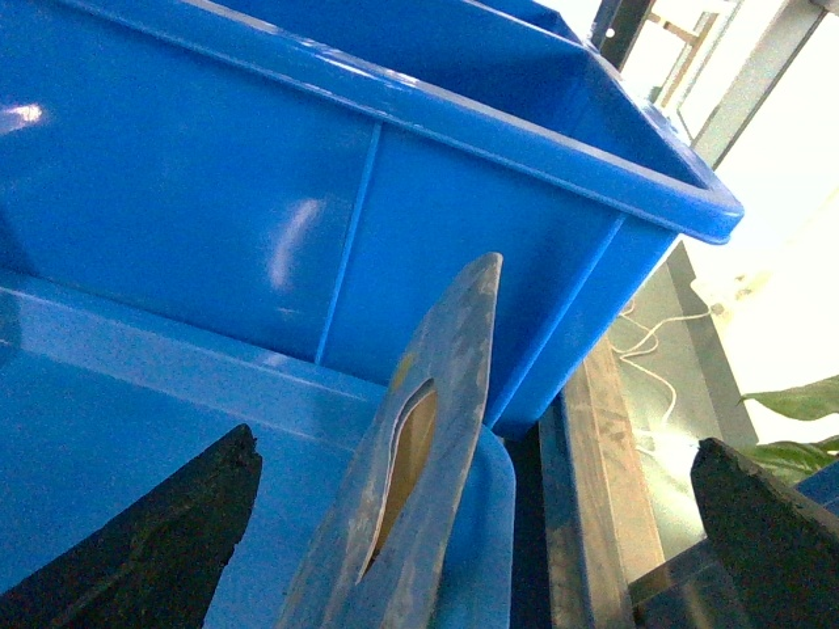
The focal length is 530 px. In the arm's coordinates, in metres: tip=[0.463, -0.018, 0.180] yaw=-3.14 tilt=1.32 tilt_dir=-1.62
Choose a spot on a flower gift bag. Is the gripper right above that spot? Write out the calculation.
Flower gift bag: at (452, 368)
Going straight down, the gripper lands at: (474, 442)
Offset right in the picture ~ -0.005 m
Offset up in the picture ~ 0.016 m
Picture right, in the arm's axes = (cos(yaw), sin(yaw)) = (cos(-3.14), sin(-3.14)) = (-1.000, -0.002)
Picture up, in the arm's axes = (-sin(yaw), cos(yaw)) = (0.002, -1.000)
Move = offset right * picture right + offset up * picture up = -0.005 * (-1.000, -0.002) + 0.016 * (0.002, -1.000) = (0.005, -0.016) m
Target = tip + move = (0.463, -0.018) + (0.005, -0.016) = (0.468, -0.034) m
Distance to move = sqrt(0.005**2 + (-0.016)**2) = 0.017 m
Lined up (within 0.02 m)? 0.017 < 0.02, so yes
